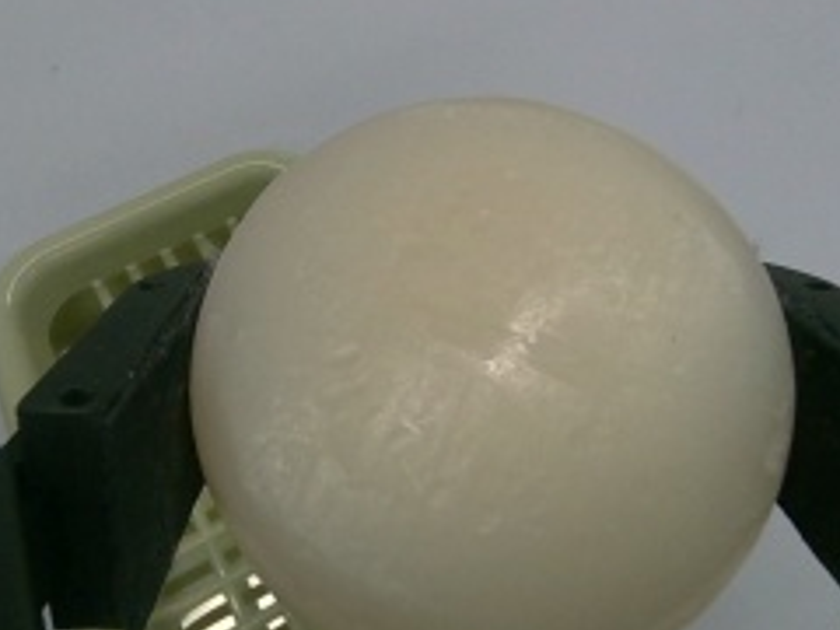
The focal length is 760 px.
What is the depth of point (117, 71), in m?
0.241
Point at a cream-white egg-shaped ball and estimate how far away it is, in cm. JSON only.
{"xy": [491, 372], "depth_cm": 6.9}
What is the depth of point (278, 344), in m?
0.074
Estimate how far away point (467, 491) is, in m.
0.066
